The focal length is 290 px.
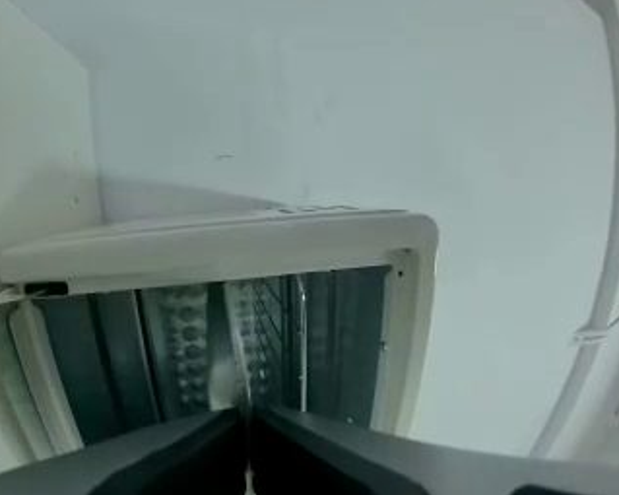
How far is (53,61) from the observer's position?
7.00 inches

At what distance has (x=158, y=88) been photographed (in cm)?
30.1

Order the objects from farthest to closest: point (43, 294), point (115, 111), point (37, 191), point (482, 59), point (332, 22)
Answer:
point (482, 59) → point (332, 22) → point (115, 111) → point (37, 191) → point (43, 294)

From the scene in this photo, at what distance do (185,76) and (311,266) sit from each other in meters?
0.310

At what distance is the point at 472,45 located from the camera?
0.455 m

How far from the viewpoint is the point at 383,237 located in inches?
6.30

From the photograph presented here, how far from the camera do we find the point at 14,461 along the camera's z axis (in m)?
0.092

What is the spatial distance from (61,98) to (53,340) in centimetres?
23.3

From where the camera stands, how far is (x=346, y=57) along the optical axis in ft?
1.248

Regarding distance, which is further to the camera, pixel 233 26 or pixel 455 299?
pixel 455 299

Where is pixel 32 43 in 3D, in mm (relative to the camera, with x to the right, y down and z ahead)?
(-206, -171, 139)

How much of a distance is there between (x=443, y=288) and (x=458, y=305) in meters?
0.065

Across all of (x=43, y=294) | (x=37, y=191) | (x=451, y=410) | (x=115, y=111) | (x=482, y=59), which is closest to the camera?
(x=43, y=294)

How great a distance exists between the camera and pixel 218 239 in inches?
5.10

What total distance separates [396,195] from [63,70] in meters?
0.453

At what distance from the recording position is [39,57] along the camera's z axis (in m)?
0.154

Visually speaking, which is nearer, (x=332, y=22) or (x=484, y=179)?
(x=332, y=22)

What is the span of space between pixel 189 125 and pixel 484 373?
31.22 inches

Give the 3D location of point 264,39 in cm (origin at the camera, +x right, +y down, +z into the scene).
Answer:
(-4.6, -27.0, 33.6)

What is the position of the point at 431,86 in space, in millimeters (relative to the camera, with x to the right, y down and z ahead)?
(201, -252, 438)

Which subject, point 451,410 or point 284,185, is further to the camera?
point 451,410

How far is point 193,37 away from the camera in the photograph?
30.3cm

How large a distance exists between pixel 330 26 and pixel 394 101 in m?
0.140
